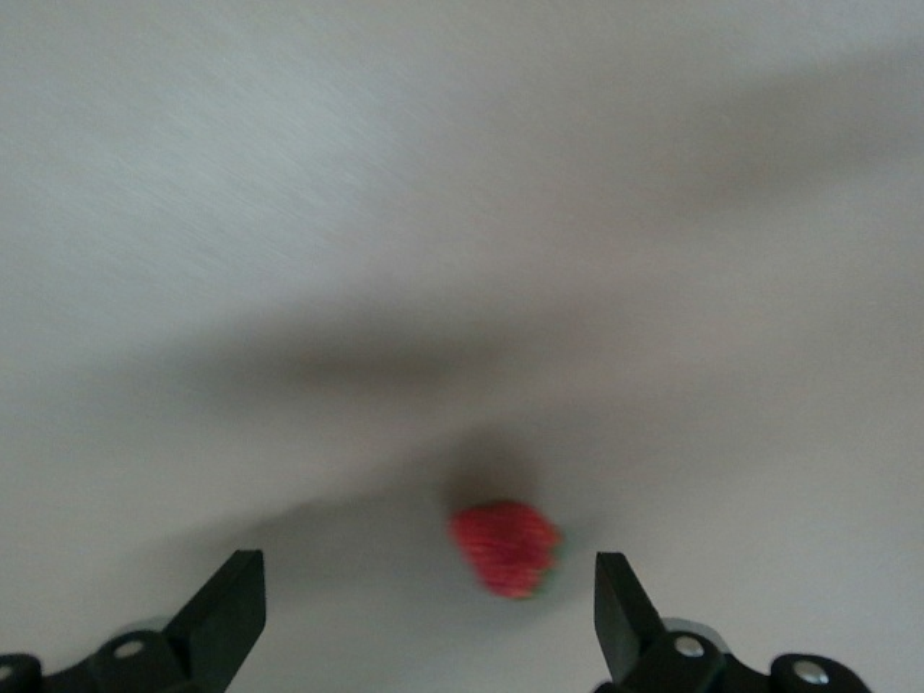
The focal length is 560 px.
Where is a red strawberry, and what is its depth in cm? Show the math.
Position in the image: (508, 542)
Endpoints: (485, 505), (539, 585)
Span in pixels = √((539 − 485)² + (585 − 505)²) = 97 px
True span ≈ 3.2 cm
Distance from the camera = focal length × true span / span in pixels = 560 × 3.2 / 97 = 18.5 cm
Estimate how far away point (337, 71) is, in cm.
16.6
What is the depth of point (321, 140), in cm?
16.8
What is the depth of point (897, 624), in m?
0.26
